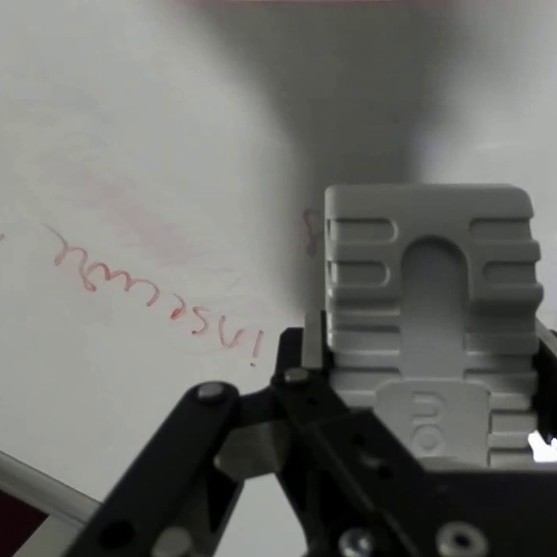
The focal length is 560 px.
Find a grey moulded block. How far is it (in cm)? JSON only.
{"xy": [435, 292], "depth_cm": 14.7}
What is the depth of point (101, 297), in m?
0.291
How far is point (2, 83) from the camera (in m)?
0.260
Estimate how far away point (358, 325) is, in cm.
14.4
